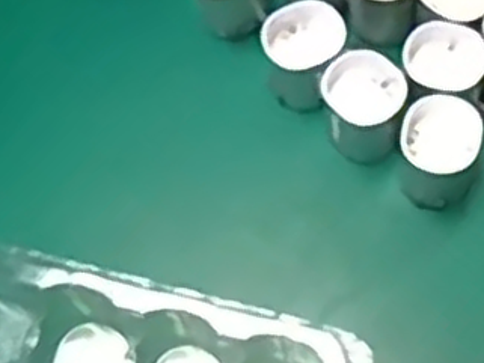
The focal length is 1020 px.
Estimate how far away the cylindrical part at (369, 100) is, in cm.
38.8
